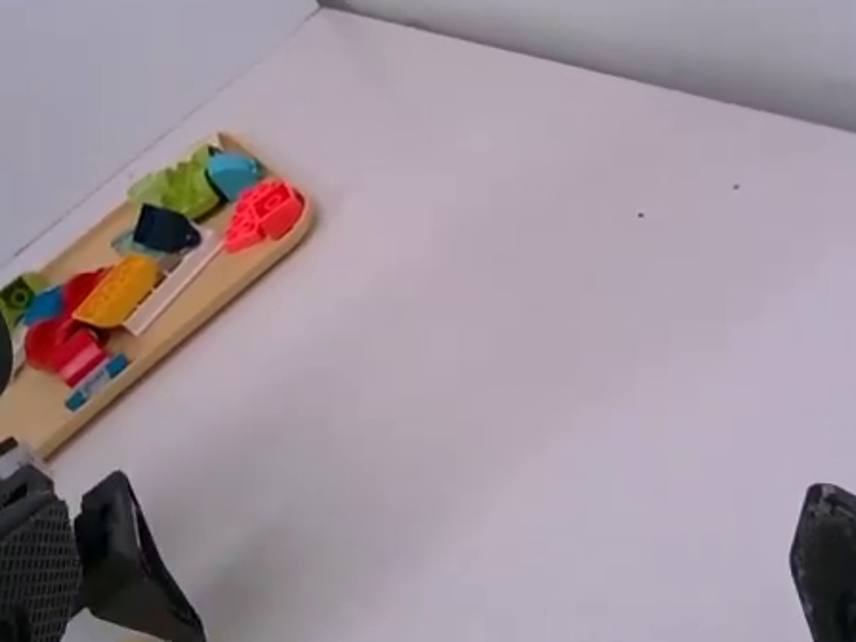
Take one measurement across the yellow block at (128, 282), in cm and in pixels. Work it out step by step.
Physical size ≈ 6.3 cm
Edges: (91, 324), (151, 257)
Size in pixels = √((151 − 91)² + (324 − 257)²) = 90 px
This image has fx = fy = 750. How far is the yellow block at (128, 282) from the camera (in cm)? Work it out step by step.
Depth = focal length × physical size ÷ size in pixels = 750 × 6.3 ÷ 90 = 52.5 cm
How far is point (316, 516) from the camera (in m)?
0.355
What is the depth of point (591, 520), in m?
0.288
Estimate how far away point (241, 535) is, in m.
0.369
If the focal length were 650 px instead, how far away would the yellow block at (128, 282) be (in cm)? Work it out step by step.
Depth = focal length × physical size ÷ size in pixels = 650 × 6.3 ÷ 90 = 45.5 cm
